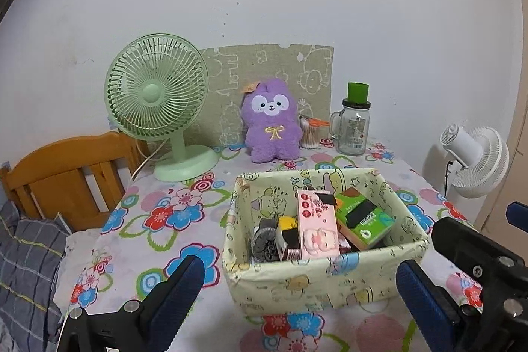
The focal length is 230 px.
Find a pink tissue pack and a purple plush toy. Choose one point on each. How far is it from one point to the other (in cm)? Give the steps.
Pink tissue pack: pixel (317, 229), depth ≈ 22.7 cm
Purple plush toy: pixel (272, 118), depth ≈ 51.8 cm
Gap in the image plane ≈ 22.2 cm
Depth gap = 51.8 − 22.7 = 29.1 cm
Total distance = √(gap in the image plane² + depth gap²) = √(22.2² + 29.1²) = 36.6 cm
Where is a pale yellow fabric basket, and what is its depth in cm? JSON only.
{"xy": [327, 278], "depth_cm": 19.1}
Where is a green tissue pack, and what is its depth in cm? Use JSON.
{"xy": [362, 218], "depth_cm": 24.7}
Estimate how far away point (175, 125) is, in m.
0.40
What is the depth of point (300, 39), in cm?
52.5
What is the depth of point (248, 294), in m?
0.18
